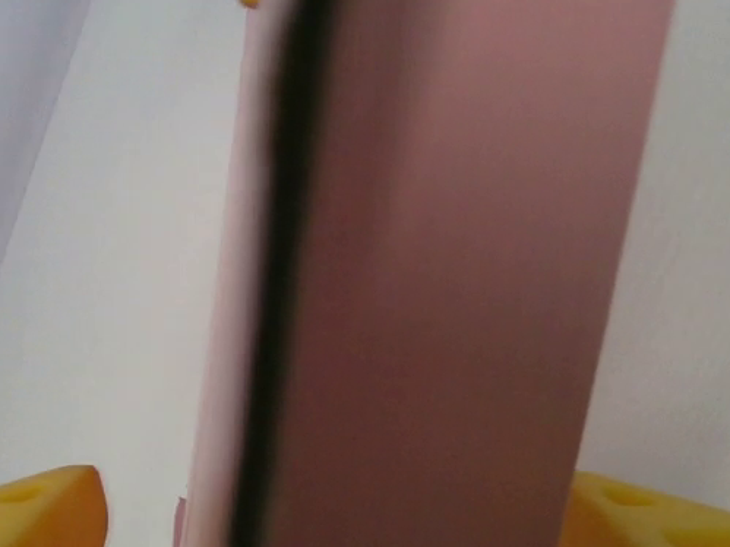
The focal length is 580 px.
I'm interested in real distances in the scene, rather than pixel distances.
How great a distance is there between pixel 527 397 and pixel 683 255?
0.112 m

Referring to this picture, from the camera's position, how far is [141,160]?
1.147ft

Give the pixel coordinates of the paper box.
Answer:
(445, 284)

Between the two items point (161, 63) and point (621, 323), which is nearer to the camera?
point (621, 323)

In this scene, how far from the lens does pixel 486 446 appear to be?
6.9 cm

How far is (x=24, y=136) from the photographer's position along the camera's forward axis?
51.2 centimetres

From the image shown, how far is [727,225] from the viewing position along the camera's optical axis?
0.154 metres

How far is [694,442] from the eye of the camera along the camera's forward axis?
0.147 metres

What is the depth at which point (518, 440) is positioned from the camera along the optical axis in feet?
0.229

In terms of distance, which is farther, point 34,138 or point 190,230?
point 34,138

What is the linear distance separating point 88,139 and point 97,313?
0.466ft

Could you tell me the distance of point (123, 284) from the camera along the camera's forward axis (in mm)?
329

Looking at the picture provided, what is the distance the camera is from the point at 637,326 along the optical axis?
16.1 cm

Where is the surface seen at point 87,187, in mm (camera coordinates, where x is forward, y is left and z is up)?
(389, 195, 60)

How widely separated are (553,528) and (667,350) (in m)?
0.100

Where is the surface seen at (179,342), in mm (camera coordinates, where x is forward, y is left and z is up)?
(284, 94, -35)

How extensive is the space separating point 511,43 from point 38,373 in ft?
1.316

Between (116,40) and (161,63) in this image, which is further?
(116,40)
